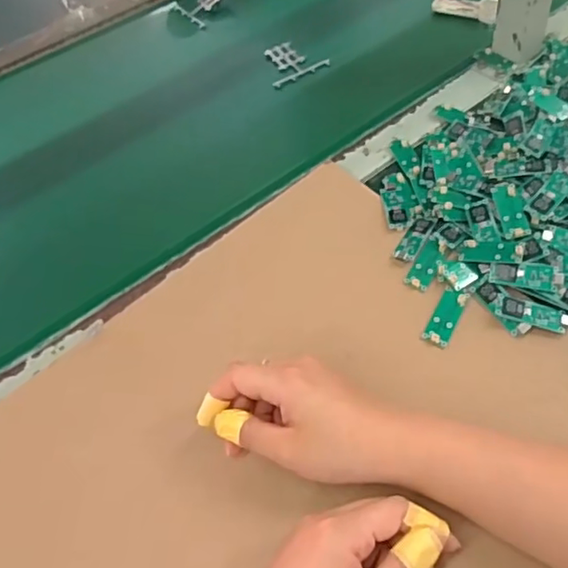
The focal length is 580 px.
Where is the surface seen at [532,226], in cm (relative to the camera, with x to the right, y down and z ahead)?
(19.1, -4.4, 42.9)

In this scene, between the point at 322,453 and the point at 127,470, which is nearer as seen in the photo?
the point at 322,453

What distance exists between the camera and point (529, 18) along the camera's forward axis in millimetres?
525

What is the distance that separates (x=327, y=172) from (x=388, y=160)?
2.28 inches

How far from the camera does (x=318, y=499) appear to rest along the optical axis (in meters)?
0.373

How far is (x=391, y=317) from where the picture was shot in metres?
0.432

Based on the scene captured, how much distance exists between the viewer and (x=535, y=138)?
18.61 inches

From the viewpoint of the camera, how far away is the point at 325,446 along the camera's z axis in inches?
13.28

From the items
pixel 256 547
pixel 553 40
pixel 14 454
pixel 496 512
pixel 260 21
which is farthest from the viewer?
pixel 260 21

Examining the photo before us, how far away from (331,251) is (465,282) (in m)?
0.111

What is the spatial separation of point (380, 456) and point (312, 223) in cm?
22.0

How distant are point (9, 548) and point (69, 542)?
0.114ft

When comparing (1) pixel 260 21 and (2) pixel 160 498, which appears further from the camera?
(1) pixel 260 21

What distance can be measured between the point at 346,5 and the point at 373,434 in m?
0.570

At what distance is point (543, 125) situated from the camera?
1.582 feet

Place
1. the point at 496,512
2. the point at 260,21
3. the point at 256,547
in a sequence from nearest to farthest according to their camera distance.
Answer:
the point at 496,512, the point at 256,547, the point at 260,21

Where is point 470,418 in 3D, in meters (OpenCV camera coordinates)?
(0.124, 0.087, 0.384)

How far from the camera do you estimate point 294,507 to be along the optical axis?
1.225 ft

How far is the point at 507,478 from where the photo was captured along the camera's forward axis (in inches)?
12.54

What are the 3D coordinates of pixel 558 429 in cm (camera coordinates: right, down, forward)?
(17.8, 9.3, 37.3)

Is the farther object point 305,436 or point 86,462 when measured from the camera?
point 86,462

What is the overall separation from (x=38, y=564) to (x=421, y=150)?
1.355 ft

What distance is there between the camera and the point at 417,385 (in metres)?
0.399
